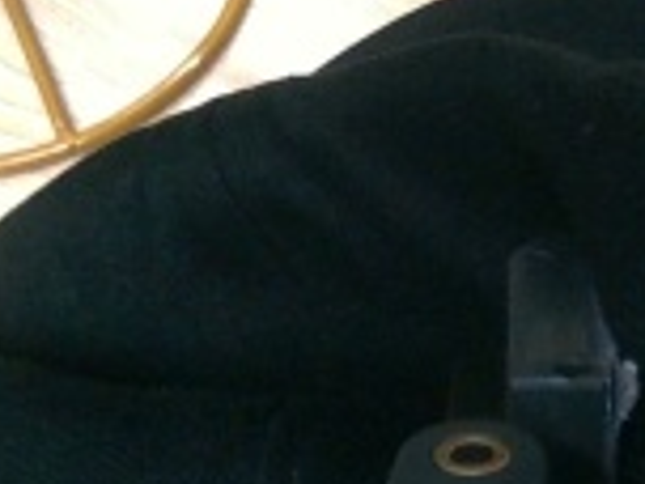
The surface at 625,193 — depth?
roughly 4.9in
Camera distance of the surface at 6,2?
roughly 11.7in
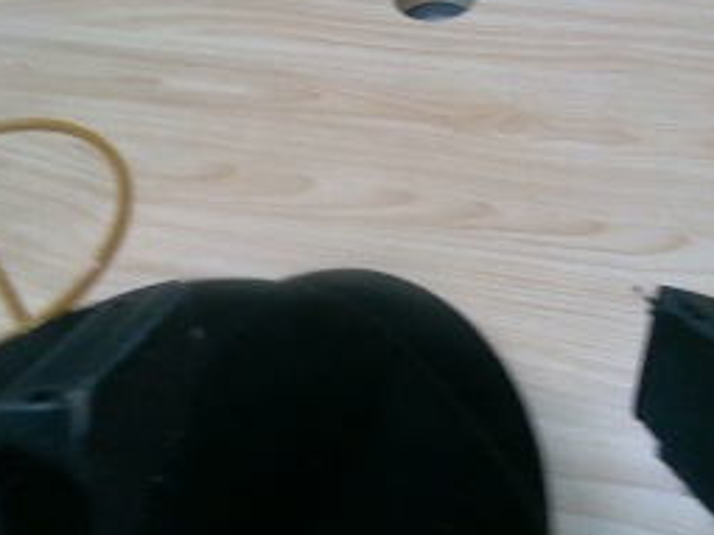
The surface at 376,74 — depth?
roughly 13.5in
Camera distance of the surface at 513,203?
roughly 11.0in
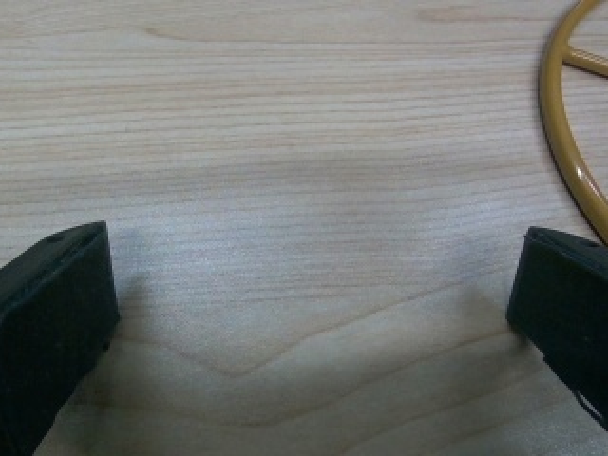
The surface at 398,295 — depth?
roughly 5.3in
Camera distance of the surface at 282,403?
roughly 4.7in
